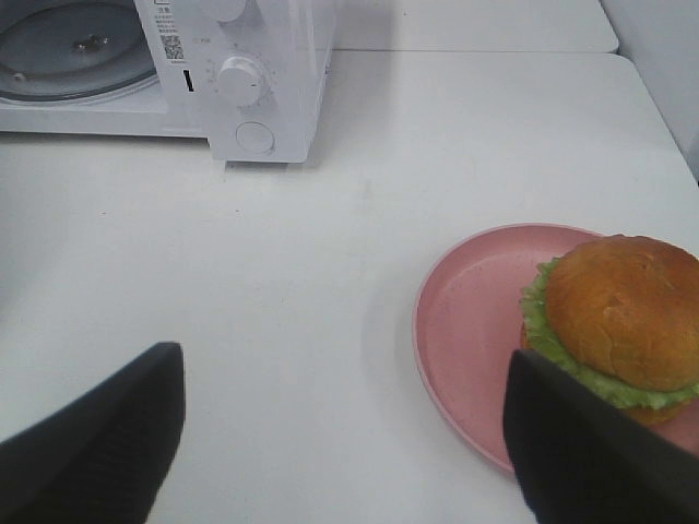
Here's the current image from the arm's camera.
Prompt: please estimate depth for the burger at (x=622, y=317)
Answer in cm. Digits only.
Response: 26.5

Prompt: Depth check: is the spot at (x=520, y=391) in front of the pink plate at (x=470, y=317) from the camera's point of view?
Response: yes

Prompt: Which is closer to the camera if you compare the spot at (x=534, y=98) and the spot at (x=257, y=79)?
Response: spot at (x=257, y=79)

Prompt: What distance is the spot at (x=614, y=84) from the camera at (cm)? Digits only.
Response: 57.7

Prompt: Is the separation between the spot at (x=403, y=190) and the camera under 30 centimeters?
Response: no

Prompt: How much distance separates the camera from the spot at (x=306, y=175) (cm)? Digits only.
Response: 51.6

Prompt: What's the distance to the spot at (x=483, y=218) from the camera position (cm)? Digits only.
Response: 46.4

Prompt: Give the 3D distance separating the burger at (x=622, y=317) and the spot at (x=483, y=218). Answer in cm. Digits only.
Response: 20.8

